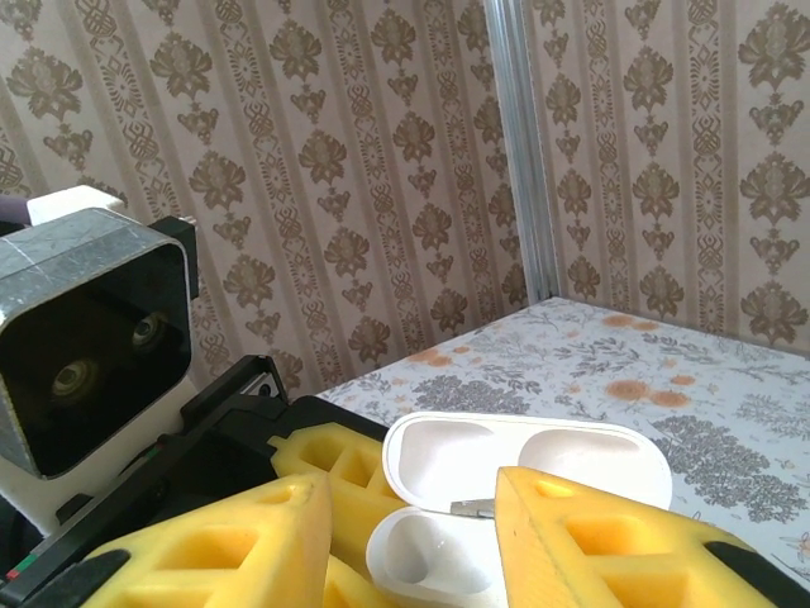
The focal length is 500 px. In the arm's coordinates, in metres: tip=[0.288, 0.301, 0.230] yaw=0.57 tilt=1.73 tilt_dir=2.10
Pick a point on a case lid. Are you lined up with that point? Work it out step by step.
Case lid: at (443, 456)
Where the gripper would land if lowered straight down: (435, 575)
Offset right in the image ≈ 0.006 m
Offset up in the image ≈ 0.016 m
Image right, in the arm's axes = (cos(yaw), sin(yaw)) = (cos(0.57), sin(0.57)) = (0.842, 0.540)
Image up, in the arm's axes = (-sin(yaw), cos(yaw)) = (-0.540, 0.842)
Move = offset right · image right + offset up · image up = 0.006 · (0.842, 0.540) + 0.016 · (-0.540, 0.842) = (-0.004, 0.017) m
Goal = tip + move = (0.288, 0.301) + (-0.004, 0.017) = (0.284, 0.318) m
Length of the move = √((-0.004)² + 0.017²) = 0.017 m
Lined up (within 0.02 m)? 0.017 < 0.02, so yes
